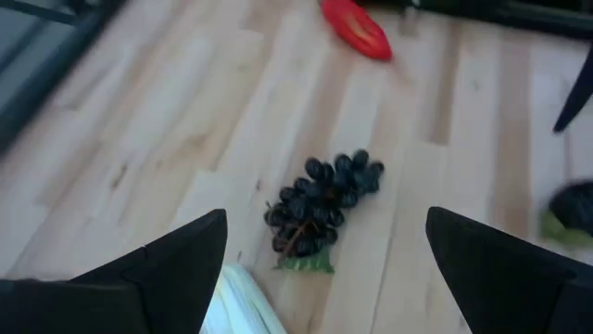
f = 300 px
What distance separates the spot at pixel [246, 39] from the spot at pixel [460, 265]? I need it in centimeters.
41.2cm
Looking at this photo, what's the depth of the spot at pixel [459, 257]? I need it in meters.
0.088m
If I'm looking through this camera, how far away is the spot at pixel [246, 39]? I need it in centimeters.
41.9cm
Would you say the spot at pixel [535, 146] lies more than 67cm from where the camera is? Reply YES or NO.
NO
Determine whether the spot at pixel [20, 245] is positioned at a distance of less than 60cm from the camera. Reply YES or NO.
YES
